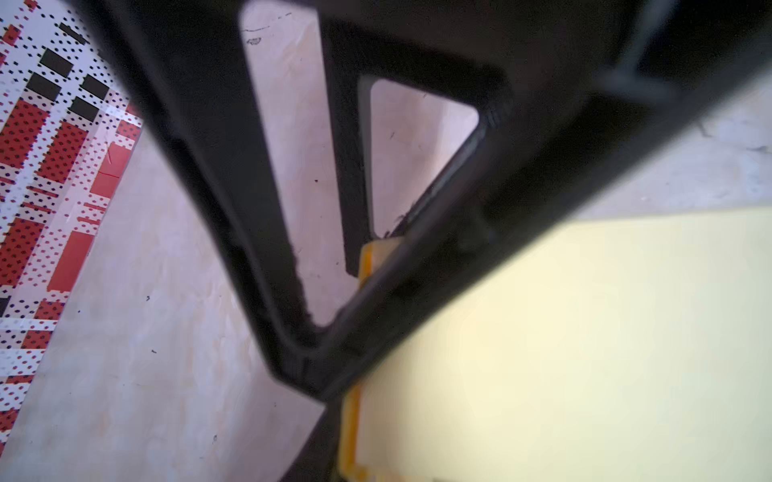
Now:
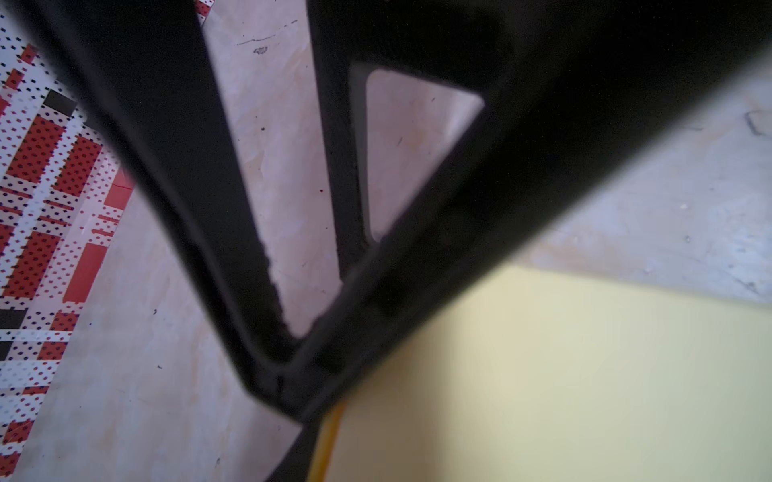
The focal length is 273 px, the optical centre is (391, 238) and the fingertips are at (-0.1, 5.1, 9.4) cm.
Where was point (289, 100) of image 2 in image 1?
[284, 91]
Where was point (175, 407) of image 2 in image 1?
[170, 389]
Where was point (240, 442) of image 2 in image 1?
[237, 419]
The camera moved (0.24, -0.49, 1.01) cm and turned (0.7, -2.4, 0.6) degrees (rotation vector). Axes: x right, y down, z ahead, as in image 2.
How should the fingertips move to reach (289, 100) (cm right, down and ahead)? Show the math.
In image 1: (284, 91)
Lens distortion: small
With the camera's turn undone = (284, 91) rotated by (-0.7, 2.4, -0.6) degrees = (296, 99)
Parallax in x = 296 − 289 = 7 px, too small to triangulate
Depth ≈ 24.5 cm
Right of the camera ≈ -9.2 cm
Down from the camera ≈ -11.6 cm
Offset = (right, down, depth) − fingertips = (-9.2, -11.6, 24.5) − (-0.1, 5.1, 9.4) = (-9.1, -16.7, 15.1) cm
Would the fingertips close on that exact spot? no
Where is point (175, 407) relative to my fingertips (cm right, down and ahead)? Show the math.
In image 1: (170, 389)
Lens distortion: small, but non-square pixels can throw off triangulation
Depth ≈ 19.8 cm
Right of the camera ≈ -15.8 cm
Down from the camera ≈ 11.5 cm
Offset = (right, down, depth) − fingertips = (-15.8, 11.5, 19.8) − (-0.1, 5.1, 9.4) = (-15.7, 6.4, 10.4) cm
Would the fingertips close on that exact spot? no
